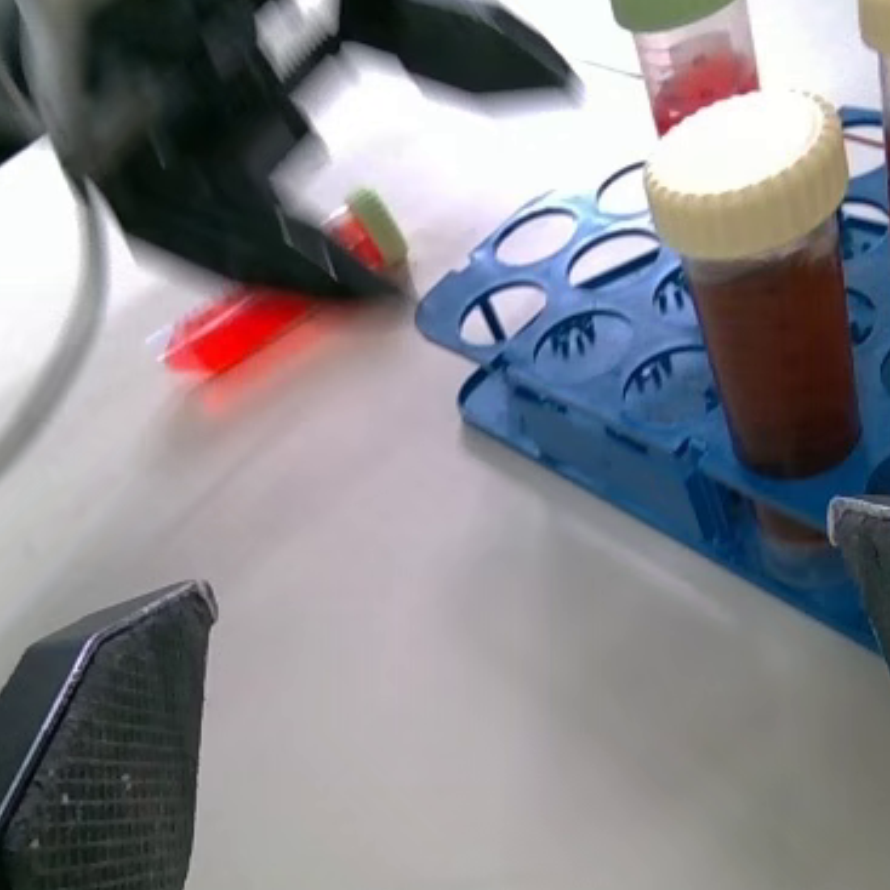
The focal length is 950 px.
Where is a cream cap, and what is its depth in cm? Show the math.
Location: (750, 173)
Edges: (647, 197), (844, 153)
Size in the image = √((844 − 647)² + (197 − 153)²) = 202 px
Actual size ≈ 3.4 cm
Distance = focal length × actual size / size in the image = 950 × 3.4 / 202 = 16.0 cm
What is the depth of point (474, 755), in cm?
25.2
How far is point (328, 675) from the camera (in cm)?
28.7
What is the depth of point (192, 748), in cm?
9.3
